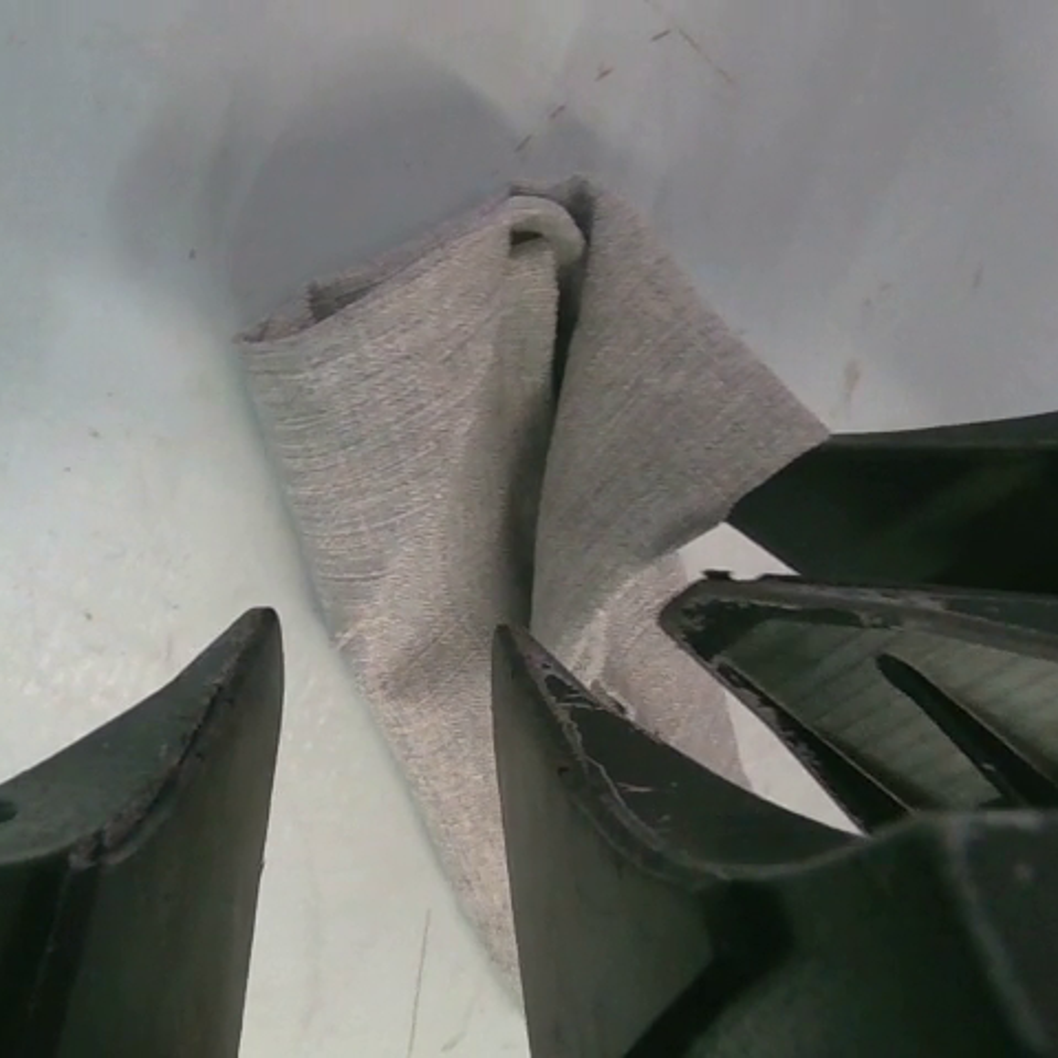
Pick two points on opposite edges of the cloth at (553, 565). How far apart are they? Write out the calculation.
True size ≈ 10.5 cm
Edges: (349, 664), (822, 437)
Apparent size = √((822 − 349)² + (664 − 437)²) = 525 px
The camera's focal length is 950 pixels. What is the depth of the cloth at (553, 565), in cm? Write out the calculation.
Distance from the camera = focal length × true size / apparent size = 950 × 10.5 / 525 = 19.0 cm
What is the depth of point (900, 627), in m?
0.150
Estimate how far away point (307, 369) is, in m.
0.163
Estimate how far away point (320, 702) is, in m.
0.226
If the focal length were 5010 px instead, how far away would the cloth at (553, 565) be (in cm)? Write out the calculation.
Distance from the camera = focal length × true size / apparent size = 5010 × 10.5 / 525 = 100.2 cm
